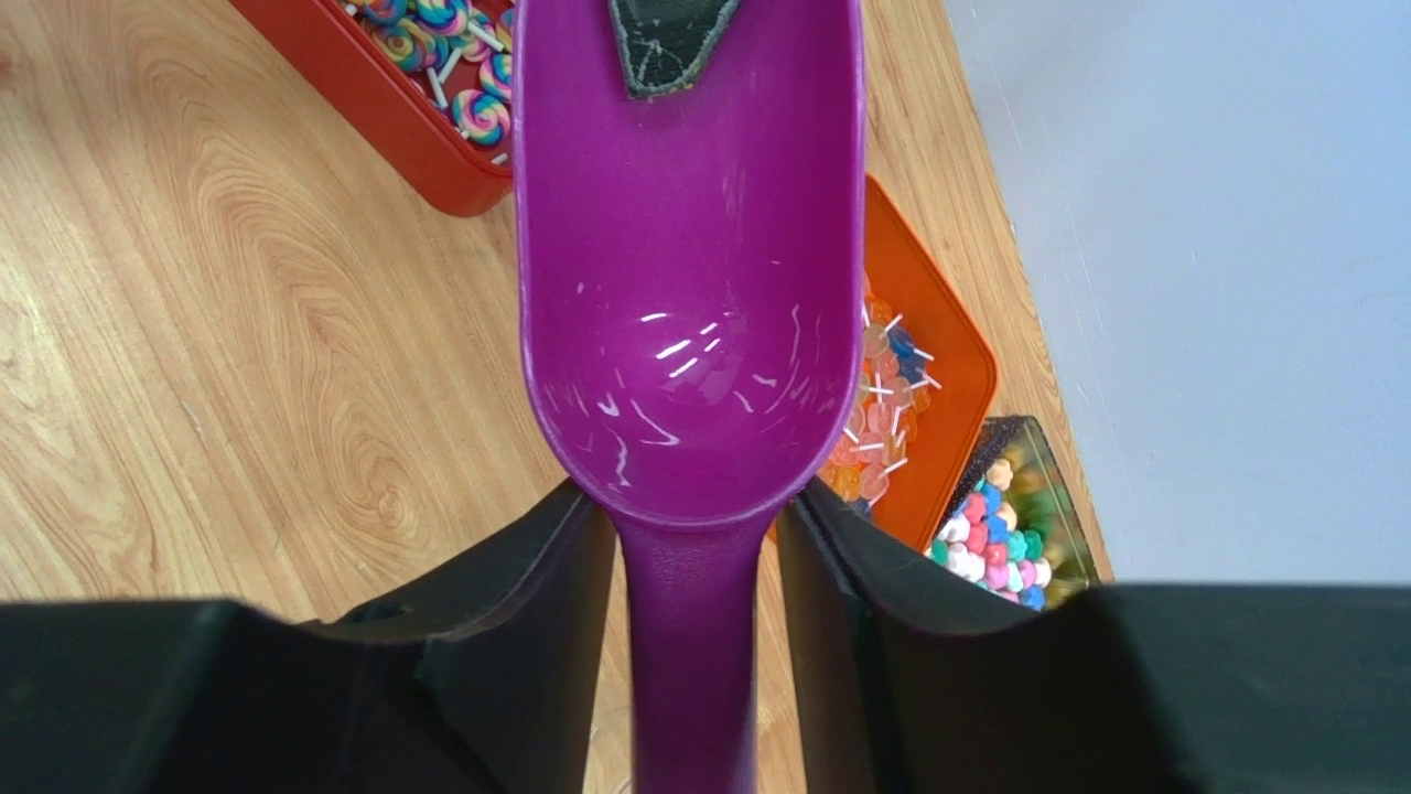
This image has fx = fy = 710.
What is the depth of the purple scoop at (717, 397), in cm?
12.1
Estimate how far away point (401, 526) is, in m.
0.30
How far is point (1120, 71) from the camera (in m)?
0.51
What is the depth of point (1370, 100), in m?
0.42
